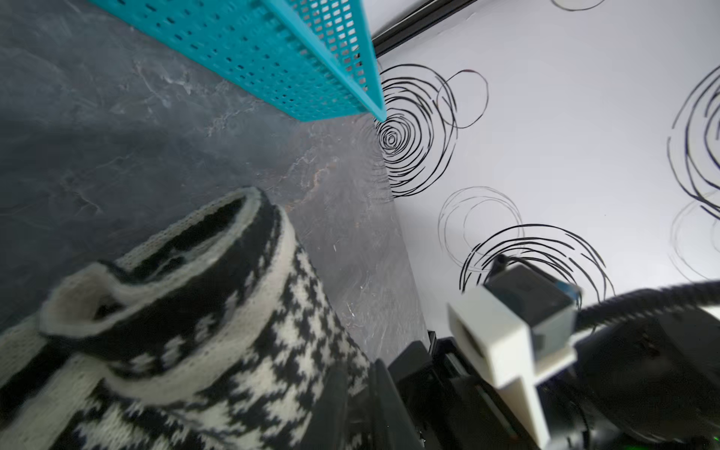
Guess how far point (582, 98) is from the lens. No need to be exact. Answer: Point (582, 98) has a depth from the camera of 51 cm.
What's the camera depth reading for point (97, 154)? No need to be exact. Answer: The z-distance from the camera to point (97, 154) is 14 cm.
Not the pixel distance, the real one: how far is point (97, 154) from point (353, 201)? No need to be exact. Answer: From point (97, 154) to point (353, 201) it is 32 cm.
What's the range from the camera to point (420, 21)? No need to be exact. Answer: The scene depth at point (420, 21) is 59 cm.
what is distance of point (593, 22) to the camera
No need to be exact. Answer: Point (593, 22) is at a depth of 49 cm.
